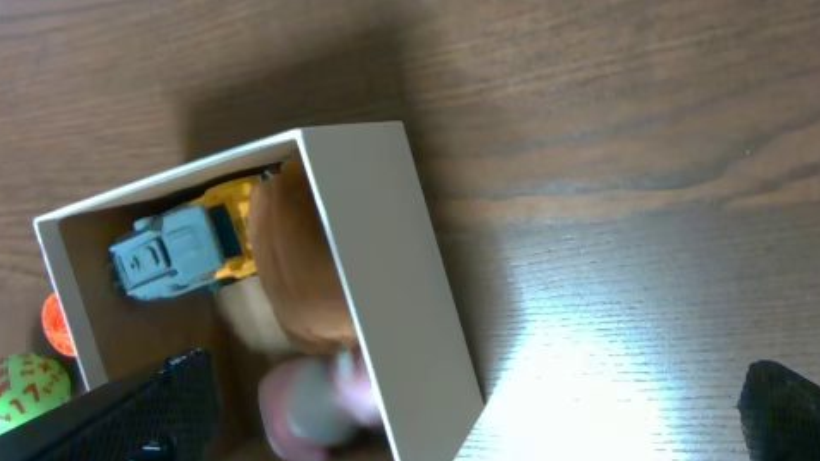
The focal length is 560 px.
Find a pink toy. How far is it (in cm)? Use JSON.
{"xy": [317, 396], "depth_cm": 33.0}
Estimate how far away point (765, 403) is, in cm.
8.8
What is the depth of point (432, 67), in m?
0.327
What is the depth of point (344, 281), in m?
0.243
